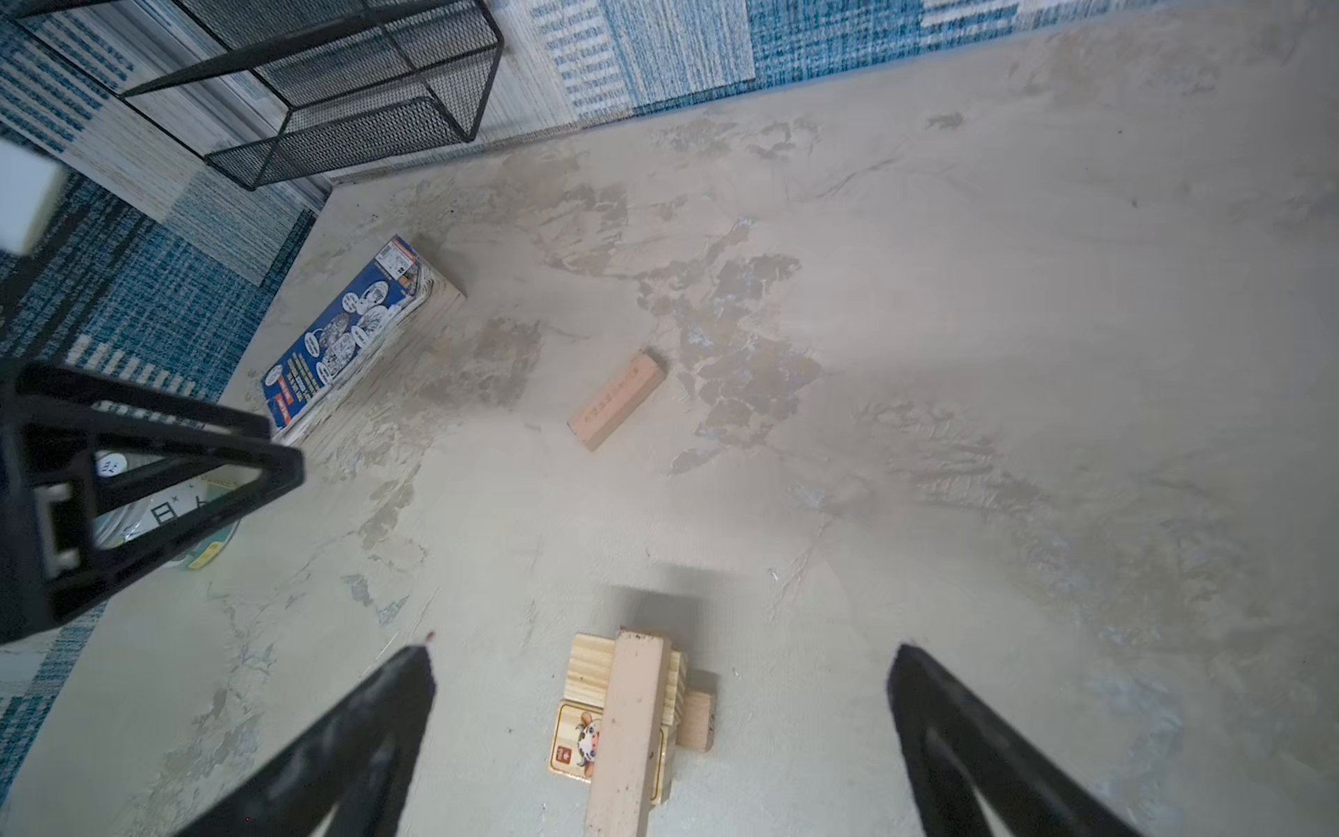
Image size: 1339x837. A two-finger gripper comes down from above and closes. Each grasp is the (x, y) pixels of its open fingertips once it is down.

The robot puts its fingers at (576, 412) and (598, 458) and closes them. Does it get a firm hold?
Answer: Yes

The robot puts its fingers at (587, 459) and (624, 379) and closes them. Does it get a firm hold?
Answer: No

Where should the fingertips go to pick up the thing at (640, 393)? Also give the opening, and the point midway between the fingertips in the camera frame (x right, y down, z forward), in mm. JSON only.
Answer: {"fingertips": [[602, 367], [642, 445]], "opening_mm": 73, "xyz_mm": [-30, -5, 345]}

